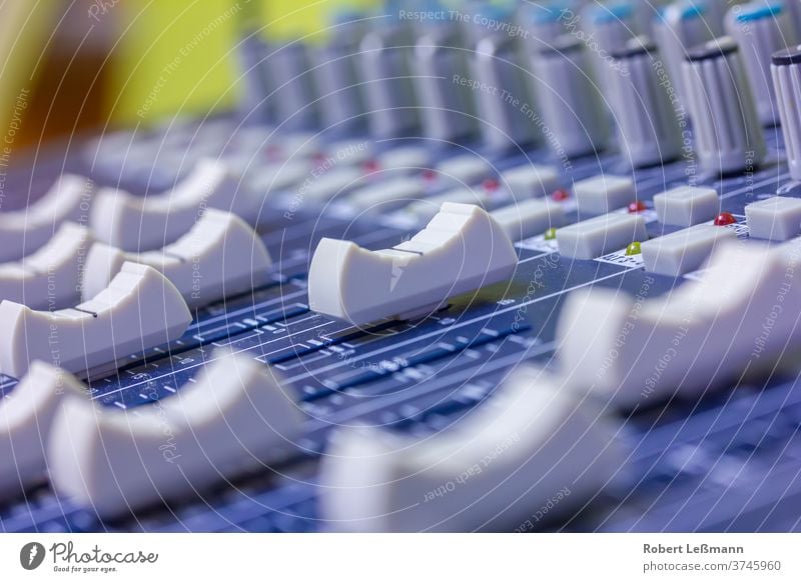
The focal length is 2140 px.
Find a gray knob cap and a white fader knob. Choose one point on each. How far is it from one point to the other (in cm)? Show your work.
Gray knob cap: at (722, 109), depth: about 23.9 cm
White fader knob: at (411, 268), depth: about 21.0 cm
Difference in the image plane: about 3.9 cm
Depth difference = 23.9 - 21.0 = 2.9 cm
Total distance = sqrt(difference in the image plane^2 + depth difference^2) = sqrt(3.9^2 + 2.9^2) = 4.9 cm
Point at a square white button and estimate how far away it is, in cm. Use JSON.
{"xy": [600, 235], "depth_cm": 22.2}
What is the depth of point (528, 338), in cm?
20.2
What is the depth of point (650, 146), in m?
0.258
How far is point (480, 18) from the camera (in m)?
0.320
